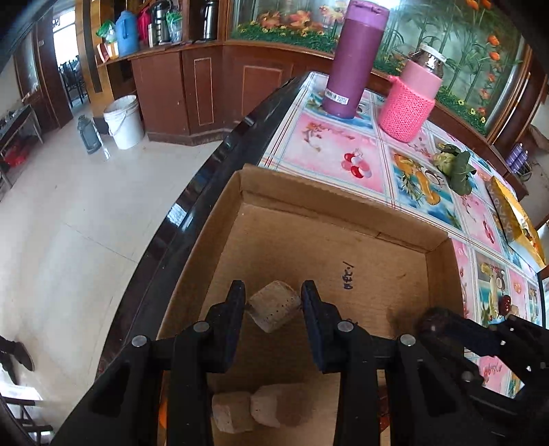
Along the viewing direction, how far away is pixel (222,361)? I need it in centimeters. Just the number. 6.5
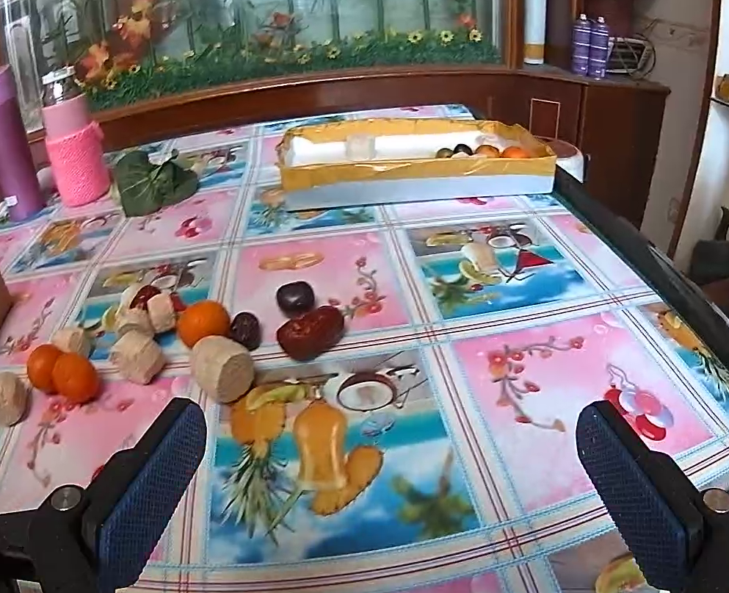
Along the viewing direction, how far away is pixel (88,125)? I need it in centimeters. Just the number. 48.7
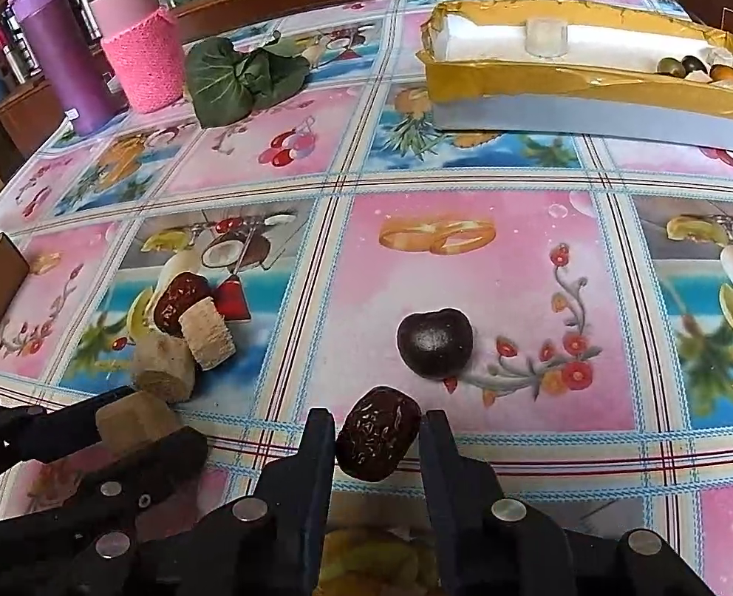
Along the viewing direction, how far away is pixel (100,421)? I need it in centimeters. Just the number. 14.9
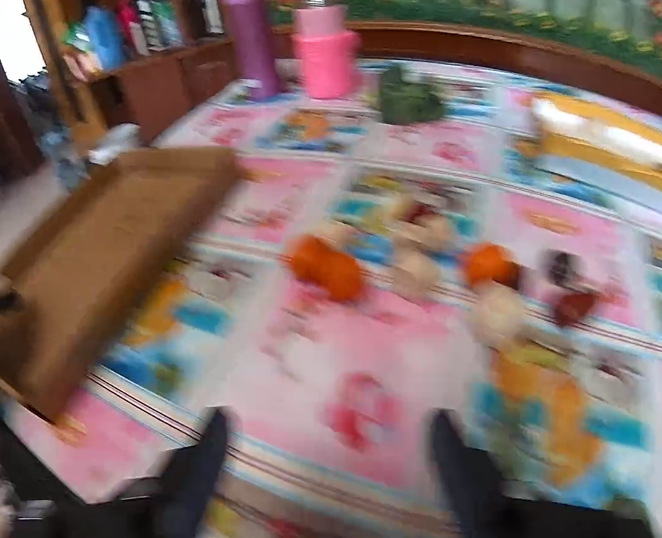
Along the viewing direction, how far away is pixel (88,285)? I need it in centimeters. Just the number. 29.3
